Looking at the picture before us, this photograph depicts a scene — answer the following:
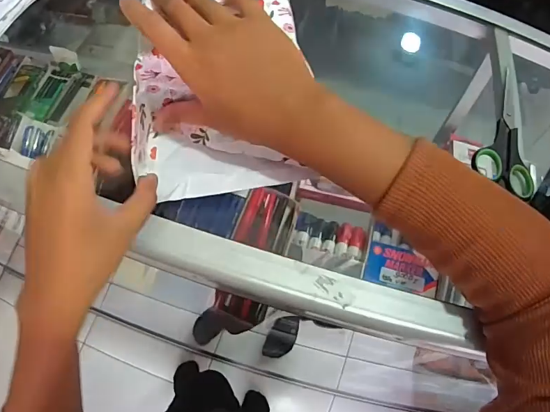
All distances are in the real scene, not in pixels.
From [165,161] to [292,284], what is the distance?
13.2 cm

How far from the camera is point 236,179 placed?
29.9 centimetres

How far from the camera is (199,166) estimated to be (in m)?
0.309

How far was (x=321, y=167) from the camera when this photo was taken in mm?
259

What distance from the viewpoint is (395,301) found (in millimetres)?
283

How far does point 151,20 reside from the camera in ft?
0.826

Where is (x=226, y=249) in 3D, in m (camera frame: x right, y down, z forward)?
(-0.033, 0.030, 0.288)

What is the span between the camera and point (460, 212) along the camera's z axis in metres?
0.242

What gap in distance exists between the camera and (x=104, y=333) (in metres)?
1.245

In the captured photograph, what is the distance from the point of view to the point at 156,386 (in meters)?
1.208

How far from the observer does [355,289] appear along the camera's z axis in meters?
0.286

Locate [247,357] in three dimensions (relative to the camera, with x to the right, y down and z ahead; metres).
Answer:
(-0.070, 0.464, 1.252)

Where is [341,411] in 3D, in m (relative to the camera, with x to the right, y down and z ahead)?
(0.232, 0.638, 1.224)
